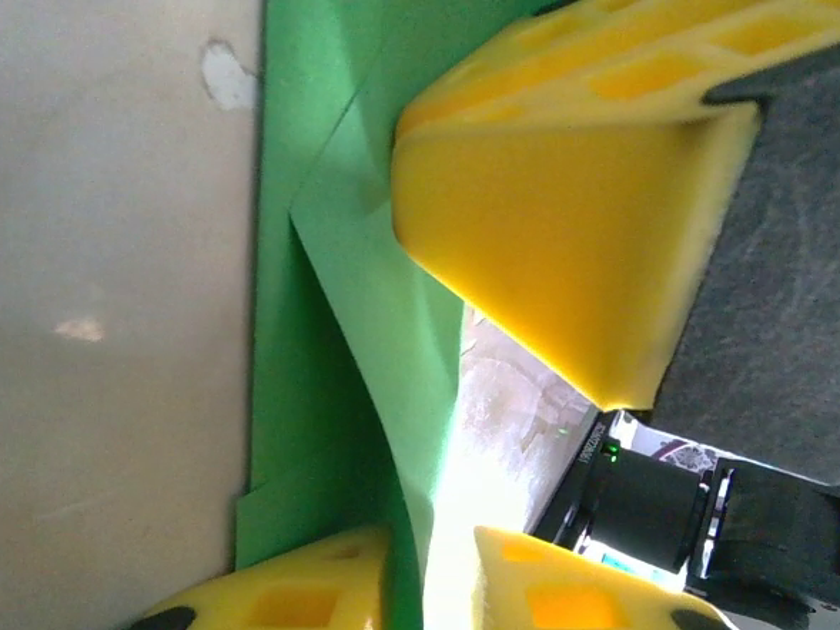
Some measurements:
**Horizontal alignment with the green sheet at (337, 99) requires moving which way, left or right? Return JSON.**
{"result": "left"}

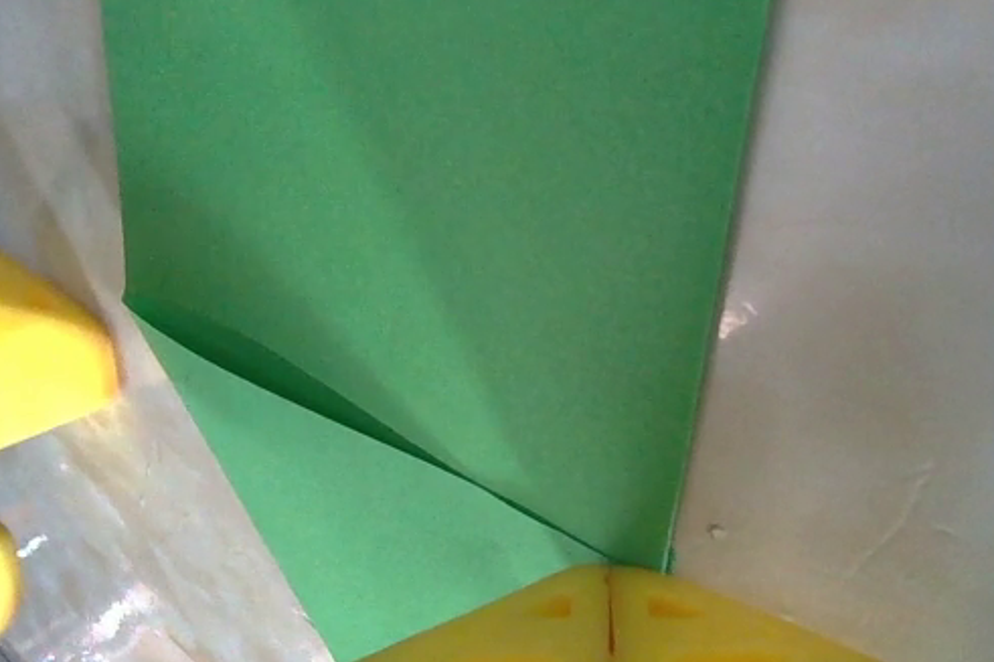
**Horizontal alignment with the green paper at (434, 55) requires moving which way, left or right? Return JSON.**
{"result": "left"}

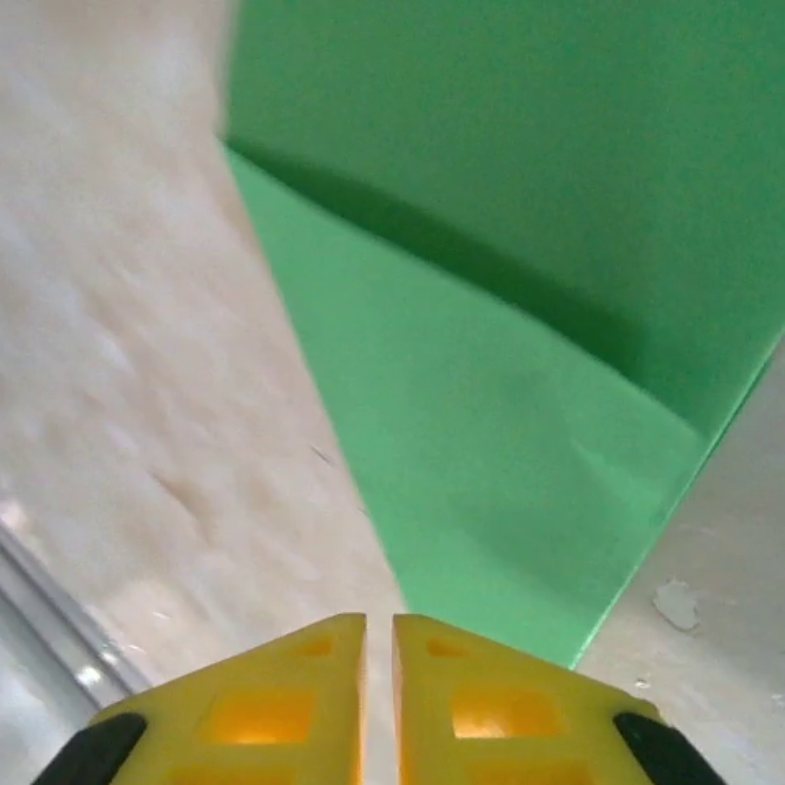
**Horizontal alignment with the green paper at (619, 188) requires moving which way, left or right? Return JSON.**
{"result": "right"}

